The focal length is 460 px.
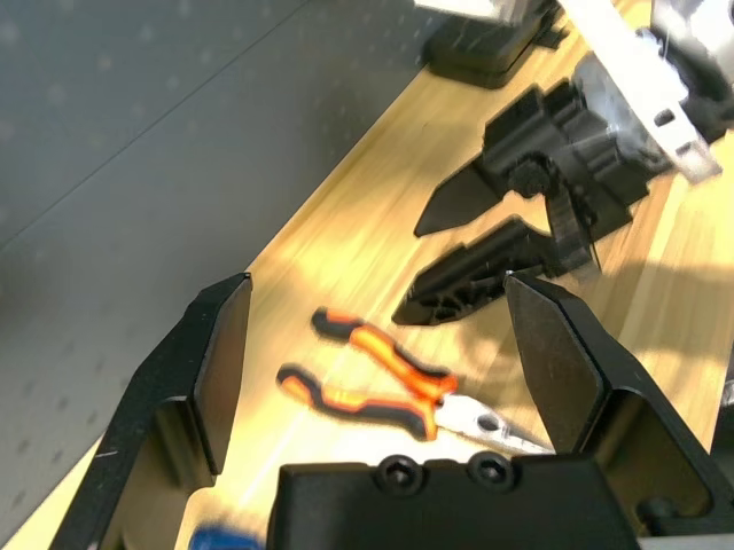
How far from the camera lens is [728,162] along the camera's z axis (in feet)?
1.22

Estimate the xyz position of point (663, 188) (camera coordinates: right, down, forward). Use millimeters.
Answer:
(244, -73, 370)

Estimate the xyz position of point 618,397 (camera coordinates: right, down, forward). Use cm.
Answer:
(4.5, 2.2, 8.1)

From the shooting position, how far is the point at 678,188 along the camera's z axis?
0.37 meters

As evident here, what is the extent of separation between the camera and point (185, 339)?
0.09 m

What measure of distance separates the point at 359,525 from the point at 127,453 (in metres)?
0.04

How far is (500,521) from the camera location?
0.06m

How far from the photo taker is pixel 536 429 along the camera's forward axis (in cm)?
26.8

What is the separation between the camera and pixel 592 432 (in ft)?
0.29

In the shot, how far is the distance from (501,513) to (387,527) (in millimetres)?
15

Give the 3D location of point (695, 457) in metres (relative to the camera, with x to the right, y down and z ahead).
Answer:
(0.050, 0.028, 0.069)

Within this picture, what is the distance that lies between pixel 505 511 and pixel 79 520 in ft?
0.18

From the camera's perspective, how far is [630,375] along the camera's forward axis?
0.08 meters

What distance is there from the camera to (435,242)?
1.162 ft

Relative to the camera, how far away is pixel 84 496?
62mm
